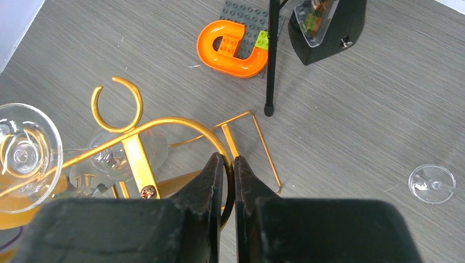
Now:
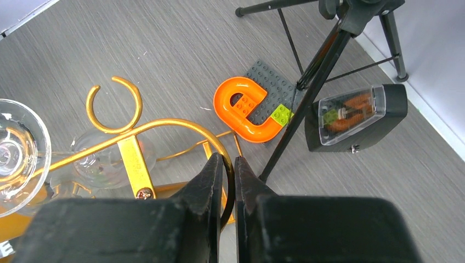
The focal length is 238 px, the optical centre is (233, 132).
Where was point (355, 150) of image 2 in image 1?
[347, 43]
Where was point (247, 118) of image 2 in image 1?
[235, 56]
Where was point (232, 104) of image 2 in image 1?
[216, 49]
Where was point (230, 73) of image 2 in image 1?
[204, 24]
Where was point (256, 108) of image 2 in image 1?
[240, 45]
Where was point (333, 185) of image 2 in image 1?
[339, 87]
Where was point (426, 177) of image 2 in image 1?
[428, 44]
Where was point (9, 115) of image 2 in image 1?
moved
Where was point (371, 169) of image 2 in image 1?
[370, 58]
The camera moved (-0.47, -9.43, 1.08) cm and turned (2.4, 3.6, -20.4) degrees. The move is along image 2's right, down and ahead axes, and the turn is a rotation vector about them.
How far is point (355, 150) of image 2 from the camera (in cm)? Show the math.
Same point in image 1: (347, 43)
Lens distortion: small
Without the rotation = (347, 43) rotated by (-2.4, -3.6, 20.4) degrees = (349, 97)
Disparity in y = 97 - 150 = -53 px
Pixels from centre = 97 - 132 = -35 px
Depth = (focal length * move down - pixels from centre * move ahead) / disparity = (238 * (-9.43) - (-35) * 1.08) / (-53) = (-2244.34 - (-37.8)) / (-53) = -2206.54 / (-53) = 41.6 cm
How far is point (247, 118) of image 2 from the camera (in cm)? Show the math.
Same point in image 1: (235, 56)
Lens distortion: small
Without the rotation = (235, 56) rotated by (-2.4, -3.6, 20.4) degrees = (245, 70)
Disparity in y = 70 - 118 = -48 px
Pixels from centre = 70 - 132 = -62 px
Depth = (focal length * move down - pixels from centre * move ahead) / disparity = (238 * (-9.43) - (-62) * 1.08) / (-48) = (-2244.34 - (-66.96)) / (-48) = -2177.38 / (-48) = 45.4 cm
